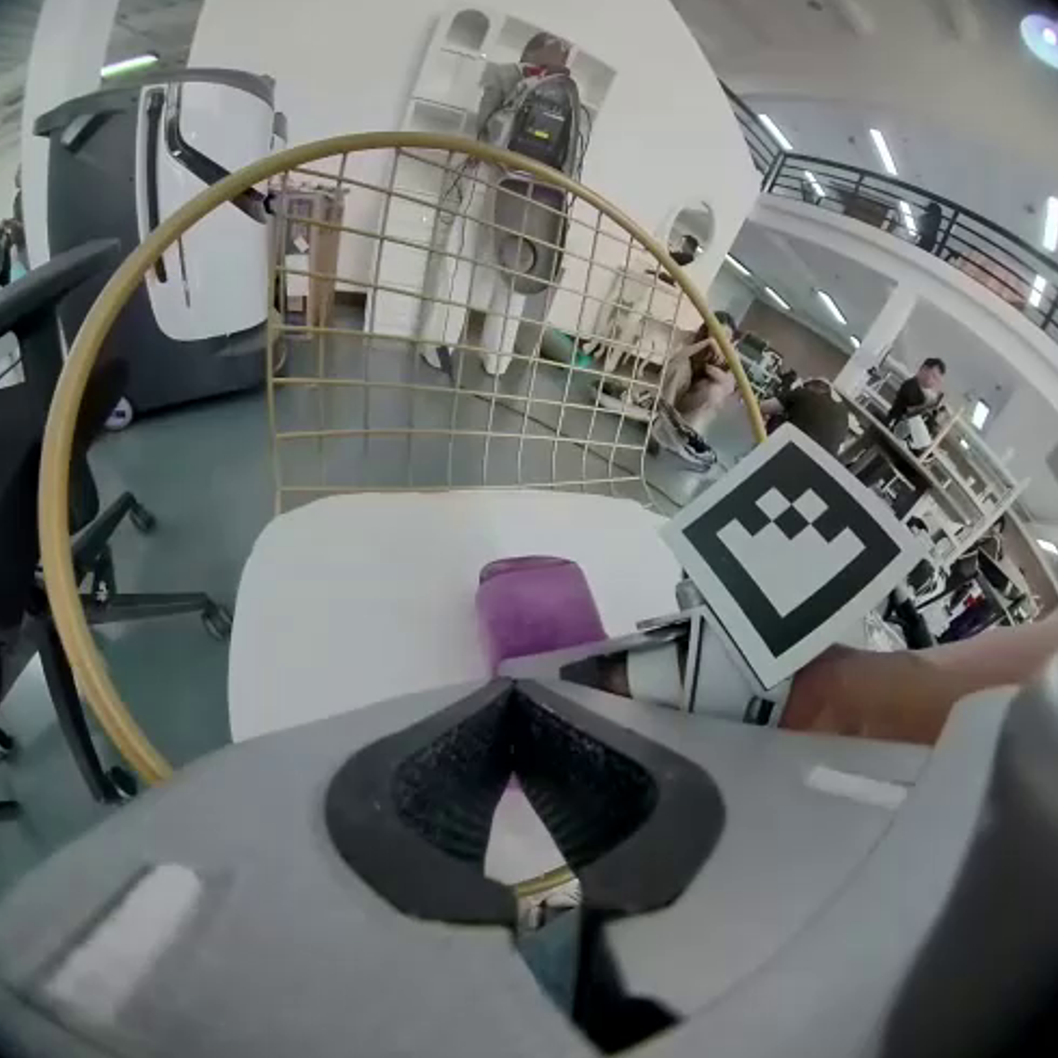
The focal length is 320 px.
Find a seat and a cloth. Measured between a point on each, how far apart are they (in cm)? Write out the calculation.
Seat: at (350, 605), depth: about 18.4 cm
Cloth: at (540, 609), depth: about 18.5 cm
Difference across the image: about 11.4 cm
Depth difference = 18.5 - 18.4 = 0.1 cm
Straight-line distance = sqrt(difference across the image^2 + depth difference^2) = sqrt(11.4^2 + 0.1^2) = 11.4 cm
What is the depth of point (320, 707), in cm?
13.9
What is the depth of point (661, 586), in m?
0.290
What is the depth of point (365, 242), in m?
1.467
